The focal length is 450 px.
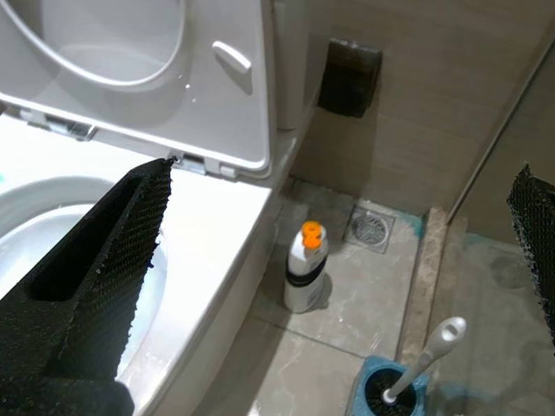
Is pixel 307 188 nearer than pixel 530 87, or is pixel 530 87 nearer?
pixel 530 87

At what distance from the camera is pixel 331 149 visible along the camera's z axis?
0.958m

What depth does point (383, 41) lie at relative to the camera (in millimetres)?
710

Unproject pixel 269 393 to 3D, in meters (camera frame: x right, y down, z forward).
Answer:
(-0.015, 0.339, 0.828)

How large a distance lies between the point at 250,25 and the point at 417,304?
0.656 meters

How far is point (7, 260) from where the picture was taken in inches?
24.56

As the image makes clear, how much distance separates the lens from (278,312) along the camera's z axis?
0.912 metres

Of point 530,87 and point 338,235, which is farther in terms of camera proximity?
point 338,235

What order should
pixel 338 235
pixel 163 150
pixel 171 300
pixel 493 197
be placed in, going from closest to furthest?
pixel 171 300 < pixel 163 150 < pixel 493 197 < pixel 338 235

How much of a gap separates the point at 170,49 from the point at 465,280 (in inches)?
28.47

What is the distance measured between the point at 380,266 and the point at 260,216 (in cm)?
49.0

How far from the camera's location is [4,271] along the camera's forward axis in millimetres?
623

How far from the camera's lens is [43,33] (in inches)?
20.84

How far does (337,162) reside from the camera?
0.985 metres

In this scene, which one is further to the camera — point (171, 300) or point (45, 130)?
point (45, 130)

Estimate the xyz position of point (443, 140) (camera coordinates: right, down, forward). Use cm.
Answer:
(31.0, -12.6, 82.7)

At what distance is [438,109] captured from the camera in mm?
775

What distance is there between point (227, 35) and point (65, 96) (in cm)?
25.7

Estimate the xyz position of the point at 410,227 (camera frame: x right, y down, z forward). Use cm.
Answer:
(30.6, 4.6, 102.3)

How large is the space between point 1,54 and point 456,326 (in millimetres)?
605

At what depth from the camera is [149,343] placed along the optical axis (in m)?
0.476

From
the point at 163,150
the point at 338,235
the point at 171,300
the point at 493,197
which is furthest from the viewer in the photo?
the point at 338,235

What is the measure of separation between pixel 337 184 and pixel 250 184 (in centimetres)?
49.6
